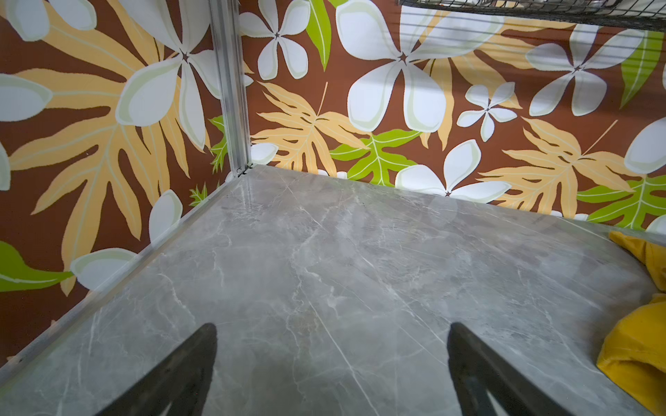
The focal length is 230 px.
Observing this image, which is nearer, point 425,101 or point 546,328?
point 546,328

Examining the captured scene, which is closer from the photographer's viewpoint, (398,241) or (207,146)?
(398,241)

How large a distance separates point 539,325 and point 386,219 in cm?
21.9

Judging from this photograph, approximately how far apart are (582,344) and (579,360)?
0.022m

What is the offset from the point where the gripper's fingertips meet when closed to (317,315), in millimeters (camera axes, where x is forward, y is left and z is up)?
(152, 15, -57)

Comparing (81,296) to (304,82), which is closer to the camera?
(81,296)

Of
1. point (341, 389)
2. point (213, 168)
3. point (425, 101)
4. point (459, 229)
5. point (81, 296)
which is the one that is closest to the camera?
point (341, 389)

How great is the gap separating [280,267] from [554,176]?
1.792 feet

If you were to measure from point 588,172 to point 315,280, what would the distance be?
0.554m

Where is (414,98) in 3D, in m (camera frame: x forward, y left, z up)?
(0.439, -0.156, 0.189)

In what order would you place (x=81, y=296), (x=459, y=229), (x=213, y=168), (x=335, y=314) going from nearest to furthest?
(x=335, y=314)
(x=81, y=296)
(x=459, y=229)
(x=213, y=168)

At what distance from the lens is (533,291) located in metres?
0.298

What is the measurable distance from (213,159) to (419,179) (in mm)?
439

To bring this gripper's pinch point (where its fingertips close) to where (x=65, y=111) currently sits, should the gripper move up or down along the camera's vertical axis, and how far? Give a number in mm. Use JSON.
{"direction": "up", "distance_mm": 138}

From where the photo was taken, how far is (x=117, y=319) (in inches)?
8.82

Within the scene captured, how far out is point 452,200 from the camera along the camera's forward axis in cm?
46.4

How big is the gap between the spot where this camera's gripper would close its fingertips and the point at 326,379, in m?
0.137

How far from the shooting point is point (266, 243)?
0.326 metres

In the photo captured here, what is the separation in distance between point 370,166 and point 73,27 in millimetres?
456

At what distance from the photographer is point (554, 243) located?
0.382 meters

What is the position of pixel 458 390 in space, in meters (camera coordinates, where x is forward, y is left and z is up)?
(0.087, -0.047, -0.064)

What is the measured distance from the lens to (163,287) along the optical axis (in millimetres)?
256

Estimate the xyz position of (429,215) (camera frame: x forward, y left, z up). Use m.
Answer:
(0.417, -0.175, -0.016)

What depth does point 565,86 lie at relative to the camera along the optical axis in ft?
1.273

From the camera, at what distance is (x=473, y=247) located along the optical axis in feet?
1.172

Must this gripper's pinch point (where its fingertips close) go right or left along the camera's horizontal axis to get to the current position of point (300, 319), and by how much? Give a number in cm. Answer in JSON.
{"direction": "left", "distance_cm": 3.1}

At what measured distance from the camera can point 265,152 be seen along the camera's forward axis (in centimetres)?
55.1
